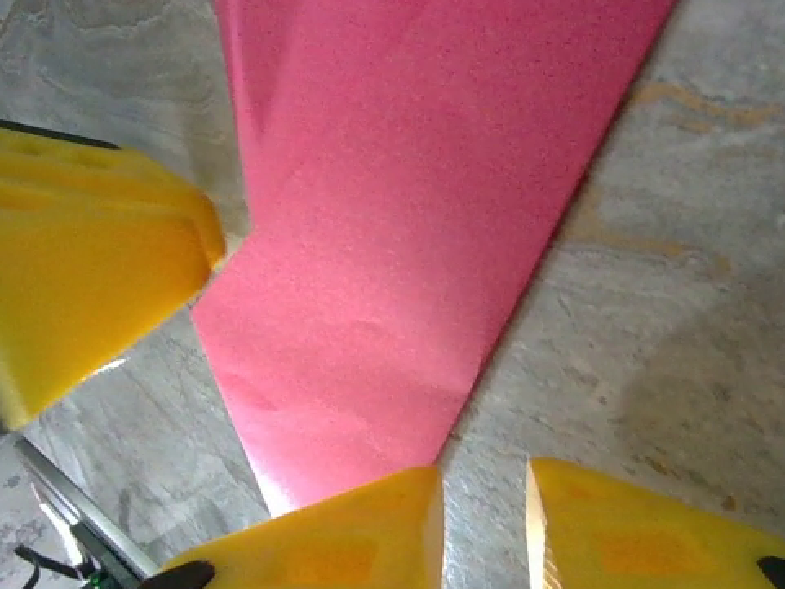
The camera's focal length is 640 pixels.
[request] How far into the scene is the paper at (354, 317), counting from the camera? Use centimetres.
[reply] 11.1 centimetres
[request] pointing at the paper at (354, 317): required horizontal and vertical move
Use centimetres.
[reply] left by 2.2 centimetres / up by 1.4 centimetres
